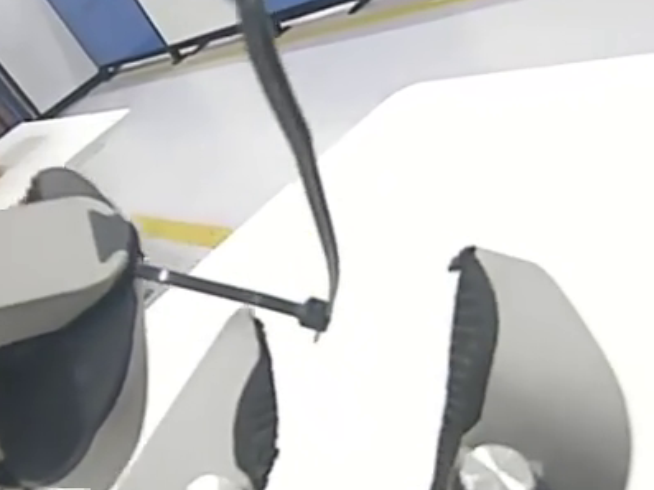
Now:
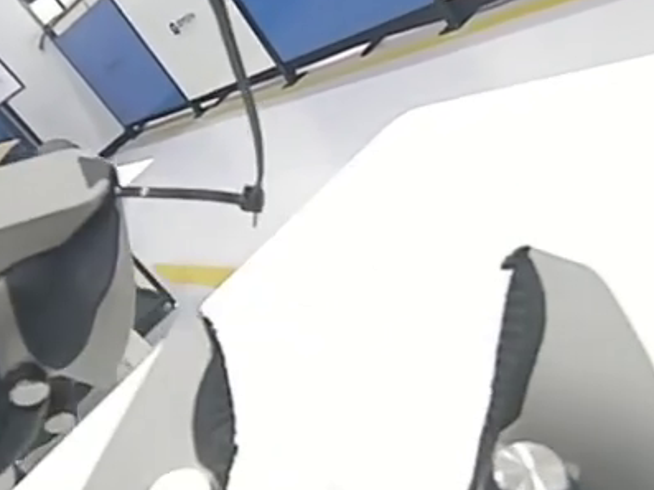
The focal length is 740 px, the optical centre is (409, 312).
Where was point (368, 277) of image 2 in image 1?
[367, 270]
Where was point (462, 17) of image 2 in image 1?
out of view
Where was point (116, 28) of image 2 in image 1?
out of view
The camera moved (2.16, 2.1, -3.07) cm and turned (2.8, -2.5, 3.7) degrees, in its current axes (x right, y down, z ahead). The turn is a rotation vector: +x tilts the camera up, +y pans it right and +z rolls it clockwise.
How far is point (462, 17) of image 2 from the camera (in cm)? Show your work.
In image 1: out of view, so can't triangulate
Depth ≈ 329.6 cm
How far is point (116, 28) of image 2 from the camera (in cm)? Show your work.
In image 1: out of view, so can't triangulate
Depth ≈ 456.2 cm
